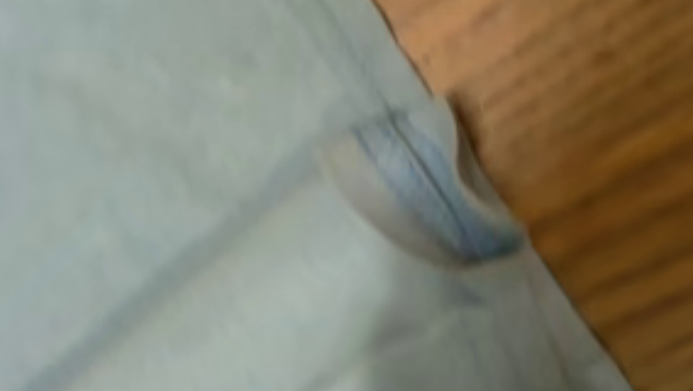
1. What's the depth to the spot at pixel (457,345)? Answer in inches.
6.6 in
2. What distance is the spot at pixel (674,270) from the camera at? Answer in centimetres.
15.6 cm
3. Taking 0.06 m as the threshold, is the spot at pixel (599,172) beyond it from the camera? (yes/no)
Yes
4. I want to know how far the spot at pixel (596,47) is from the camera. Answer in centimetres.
15.5 cm
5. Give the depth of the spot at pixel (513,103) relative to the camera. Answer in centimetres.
16.0 cm
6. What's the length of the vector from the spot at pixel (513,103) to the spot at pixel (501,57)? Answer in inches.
0.4 in
